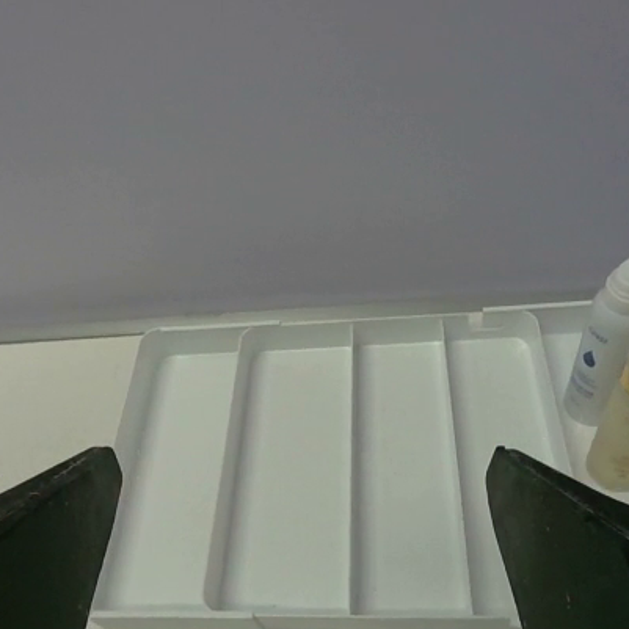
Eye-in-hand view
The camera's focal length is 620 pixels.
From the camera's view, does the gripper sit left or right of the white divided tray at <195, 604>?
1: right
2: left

1

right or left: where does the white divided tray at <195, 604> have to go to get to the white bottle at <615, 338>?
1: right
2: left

1

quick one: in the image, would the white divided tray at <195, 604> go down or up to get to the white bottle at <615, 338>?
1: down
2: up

2

